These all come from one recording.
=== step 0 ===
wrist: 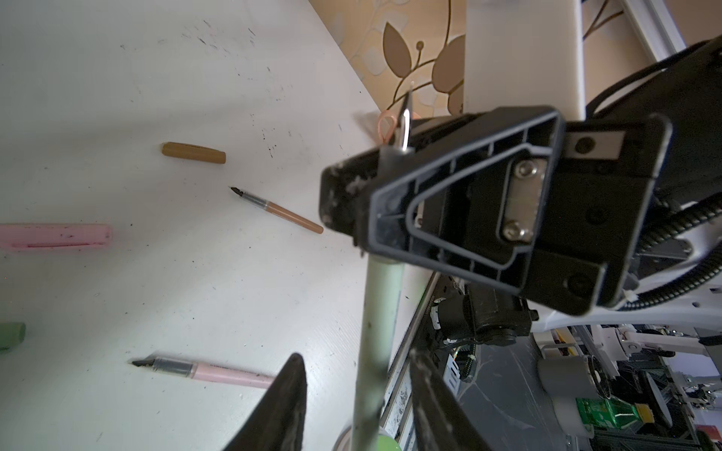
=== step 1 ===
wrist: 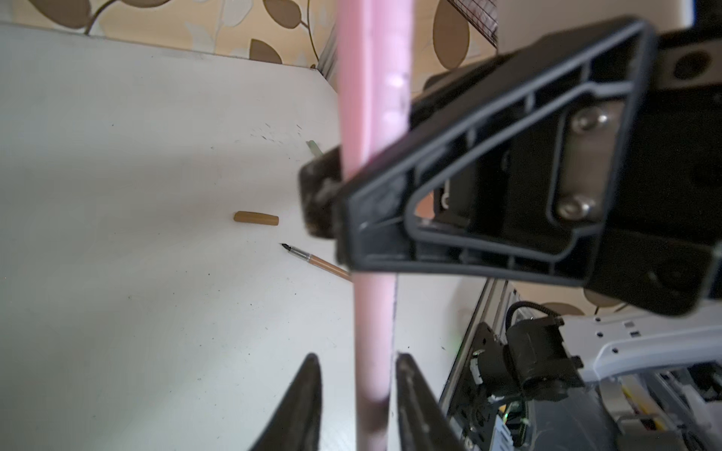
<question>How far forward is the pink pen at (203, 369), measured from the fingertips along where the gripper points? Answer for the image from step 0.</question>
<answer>around 8.0 centimetres</answer>
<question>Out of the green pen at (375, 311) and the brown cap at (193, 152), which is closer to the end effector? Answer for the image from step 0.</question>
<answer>the green pen</answer>
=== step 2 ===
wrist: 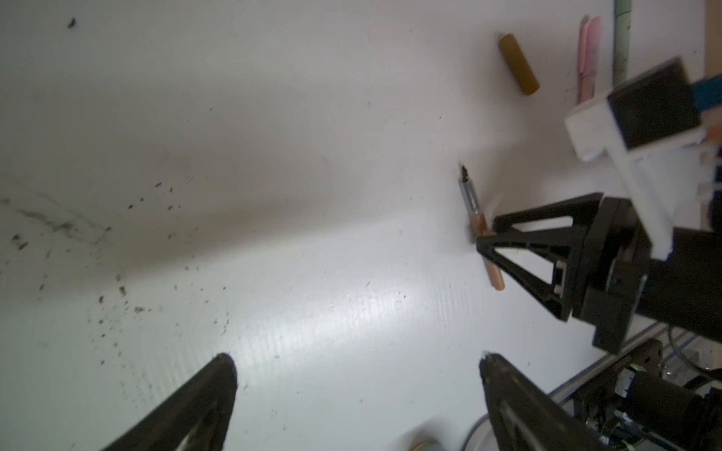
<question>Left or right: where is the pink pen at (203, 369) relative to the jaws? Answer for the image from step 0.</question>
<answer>left</answer>
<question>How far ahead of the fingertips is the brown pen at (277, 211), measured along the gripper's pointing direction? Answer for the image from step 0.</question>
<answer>around 22.7 centimetres</answer>
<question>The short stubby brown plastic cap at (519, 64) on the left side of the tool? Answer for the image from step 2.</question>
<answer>no</answer>
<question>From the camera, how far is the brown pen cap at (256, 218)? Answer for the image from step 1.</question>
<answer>around 34.5 centimetres</answer>
